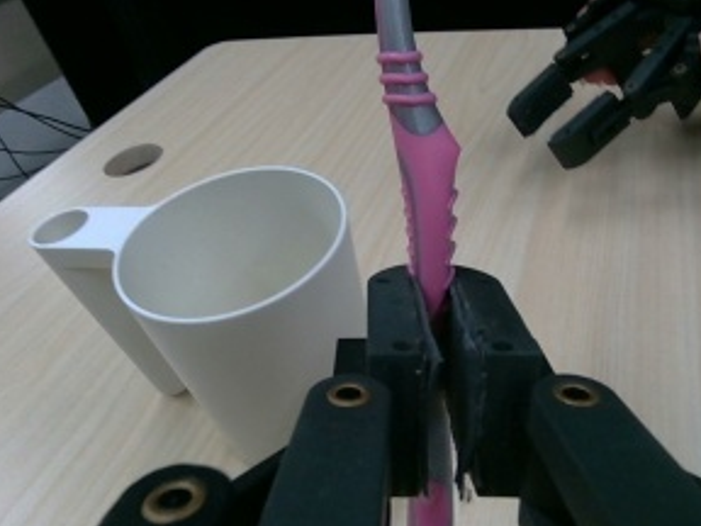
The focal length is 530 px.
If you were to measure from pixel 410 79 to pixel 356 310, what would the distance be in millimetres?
111

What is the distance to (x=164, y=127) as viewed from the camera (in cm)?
48.5

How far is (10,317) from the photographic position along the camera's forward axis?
1.057ft

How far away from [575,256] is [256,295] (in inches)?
6.37

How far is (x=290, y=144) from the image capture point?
414mm

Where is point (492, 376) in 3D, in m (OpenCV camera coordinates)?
(0.020, 0.016, 0.072)

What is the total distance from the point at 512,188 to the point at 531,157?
0.123ft

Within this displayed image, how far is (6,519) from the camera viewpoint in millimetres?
221

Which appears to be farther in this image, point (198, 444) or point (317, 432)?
point (198, 444)

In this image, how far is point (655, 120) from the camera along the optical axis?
0.344 meters

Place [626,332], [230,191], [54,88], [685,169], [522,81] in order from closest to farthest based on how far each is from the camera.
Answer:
[230,191], [626,332], [685,169], [522,81], [54,88]

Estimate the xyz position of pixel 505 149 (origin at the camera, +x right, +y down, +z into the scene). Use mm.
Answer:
(104, -76, 350)

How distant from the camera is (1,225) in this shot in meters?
0.409

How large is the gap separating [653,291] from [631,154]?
12.0 centimetres

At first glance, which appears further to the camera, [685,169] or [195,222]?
[685,169]

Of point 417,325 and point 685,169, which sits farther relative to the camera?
point 685,169

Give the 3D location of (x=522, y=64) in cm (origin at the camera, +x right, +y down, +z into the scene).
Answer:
(14.5, -16.7, 43.7)

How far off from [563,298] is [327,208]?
13.1 cm

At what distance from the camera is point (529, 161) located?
33.6 centimetres

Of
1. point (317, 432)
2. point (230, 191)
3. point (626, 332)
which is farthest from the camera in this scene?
point (626, 332)

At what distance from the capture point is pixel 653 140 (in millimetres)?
328

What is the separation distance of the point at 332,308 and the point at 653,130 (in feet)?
0.942

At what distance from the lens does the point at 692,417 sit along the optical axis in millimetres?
191
